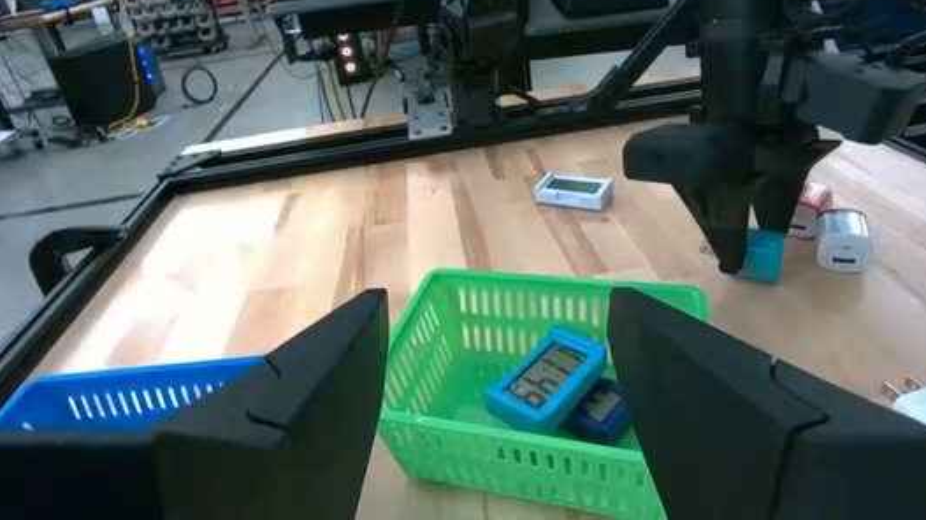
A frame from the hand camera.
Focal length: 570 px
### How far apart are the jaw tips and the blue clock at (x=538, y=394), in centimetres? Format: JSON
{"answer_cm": 18.4}

